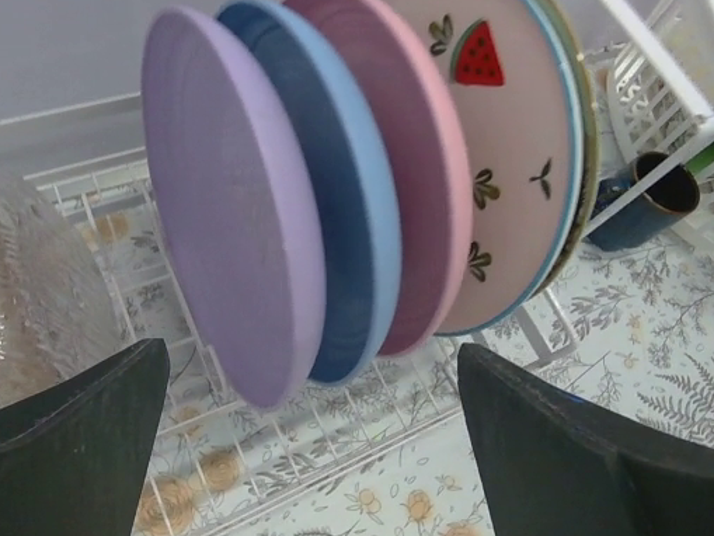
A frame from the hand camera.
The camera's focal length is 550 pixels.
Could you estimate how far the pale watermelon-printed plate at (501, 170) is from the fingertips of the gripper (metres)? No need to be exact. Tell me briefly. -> The pale watermelon-printed plate at (501, 170) is located 0.18 m from the end effector's fingertips.
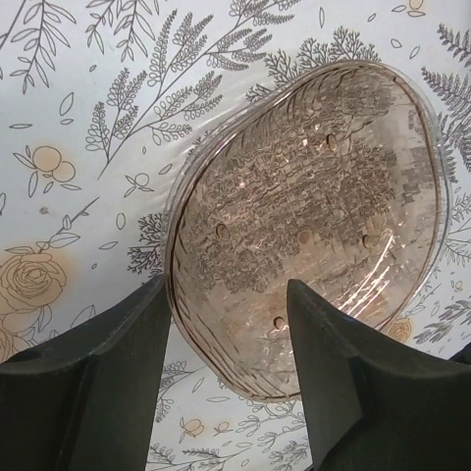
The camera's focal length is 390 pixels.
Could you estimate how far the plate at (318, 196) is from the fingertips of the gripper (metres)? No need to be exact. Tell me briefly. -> The plate at (318, 196) is located 0.07 m from the end effector's fingertips.
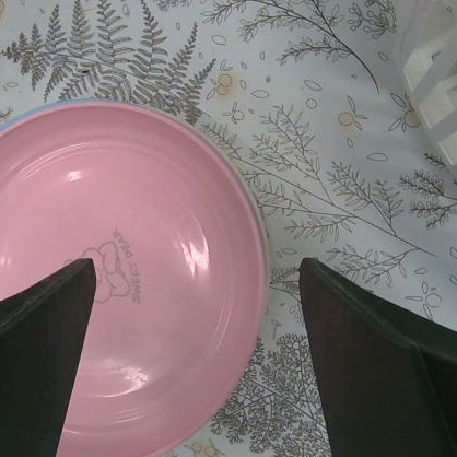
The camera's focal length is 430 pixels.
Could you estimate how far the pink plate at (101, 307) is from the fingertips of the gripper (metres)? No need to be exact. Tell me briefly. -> The pink plate at (101, 307) is located 0.12 m from the end effector's fingertips.
